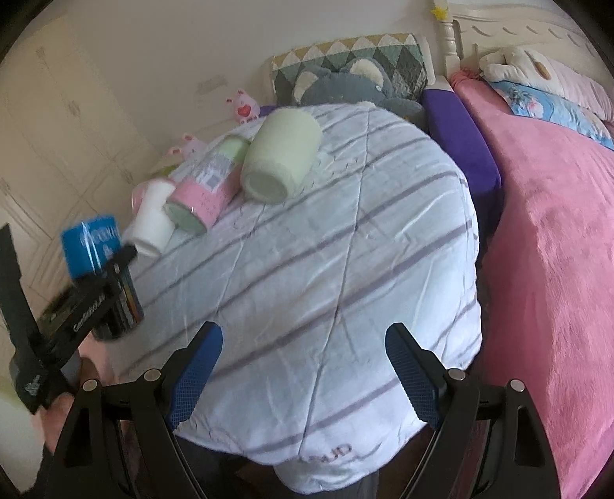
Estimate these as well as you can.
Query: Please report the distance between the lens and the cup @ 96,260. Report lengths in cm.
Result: 14.6 cm
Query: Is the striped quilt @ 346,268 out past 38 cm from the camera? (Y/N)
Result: N
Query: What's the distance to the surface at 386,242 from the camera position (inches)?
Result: 7.5 in
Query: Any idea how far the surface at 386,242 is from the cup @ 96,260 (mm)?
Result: 246 mm
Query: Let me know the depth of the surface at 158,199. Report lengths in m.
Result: 0.275 m
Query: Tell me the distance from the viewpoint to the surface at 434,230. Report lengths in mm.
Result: 185 mm
